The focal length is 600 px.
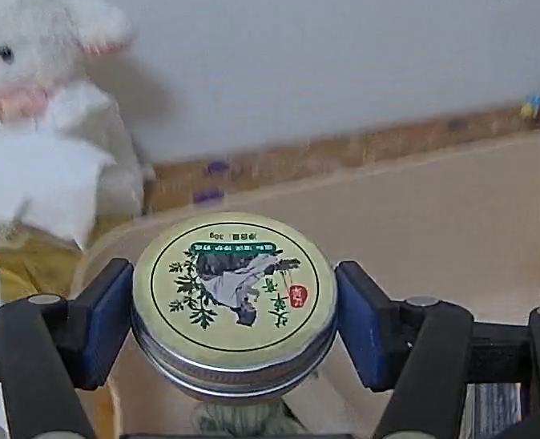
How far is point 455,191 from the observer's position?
1.058 feet

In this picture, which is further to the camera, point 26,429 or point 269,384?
point 269,384

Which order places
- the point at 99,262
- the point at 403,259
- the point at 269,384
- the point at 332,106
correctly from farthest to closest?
the point at 332,106 → the point at 403,259 → the point at 99,262 → the point at 269,384

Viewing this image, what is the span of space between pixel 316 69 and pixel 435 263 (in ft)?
0.913

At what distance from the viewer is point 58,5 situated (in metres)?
0.408

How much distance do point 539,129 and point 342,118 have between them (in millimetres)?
205

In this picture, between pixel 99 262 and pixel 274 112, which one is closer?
pixel 99 262

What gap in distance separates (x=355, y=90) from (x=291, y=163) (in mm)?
99

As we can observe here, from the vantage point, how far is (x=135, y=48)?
516 mm

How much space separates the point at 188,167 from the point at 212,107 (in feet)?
0.202

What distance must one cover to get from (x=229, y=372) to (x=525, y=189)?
26.3 centimetres

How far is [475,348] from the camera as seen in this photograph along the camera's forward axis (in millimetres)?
98

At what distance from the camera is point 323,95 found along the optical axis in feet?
1.883

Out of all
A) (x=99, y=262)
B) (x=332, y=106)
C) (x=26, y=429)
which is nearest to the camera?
(x=26, y=429)

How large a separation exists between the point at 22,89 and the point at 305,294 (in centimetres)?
34.4

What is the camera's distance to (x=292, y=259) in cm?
14.9

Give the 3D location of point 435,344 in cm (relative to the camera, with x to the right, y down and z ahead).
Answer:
(2.7, 2.1, 9.4)

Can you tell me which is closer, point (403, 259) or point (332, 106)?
point (403, 259)

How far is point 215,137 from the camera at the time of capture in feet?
1.900

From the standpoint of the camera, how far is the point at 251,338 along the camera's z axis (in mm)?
134

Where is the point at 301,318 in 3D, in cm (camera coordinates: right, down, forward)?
(0.7, 2.3, 13.8)

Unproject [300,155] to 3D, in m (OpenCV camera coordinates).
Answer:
(0.029, -0.060, 0.570)

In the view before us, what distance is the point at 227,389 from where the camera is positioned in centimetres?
13.4
